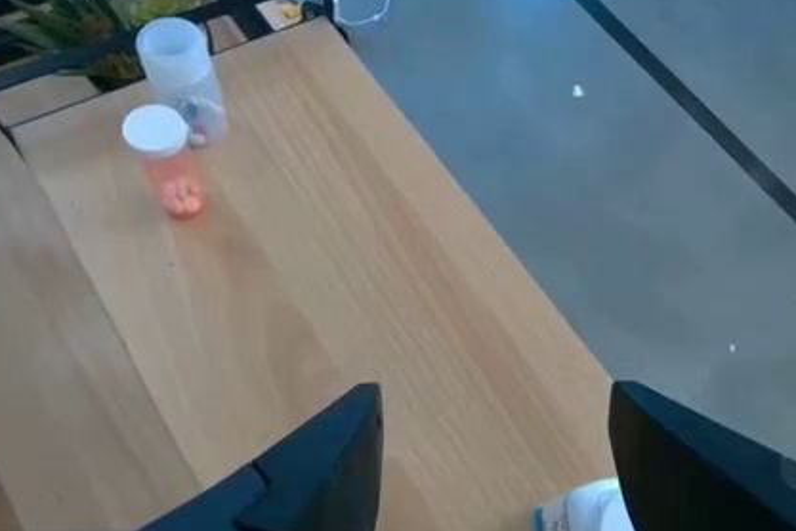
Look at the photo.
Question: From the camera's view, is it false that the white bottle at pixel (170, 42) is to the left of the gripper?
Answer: No

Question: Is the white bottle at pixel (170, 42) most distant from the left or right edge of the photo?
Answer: Right

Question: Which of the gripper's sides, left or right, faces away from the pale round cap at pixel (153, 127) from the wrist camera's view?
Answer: Right

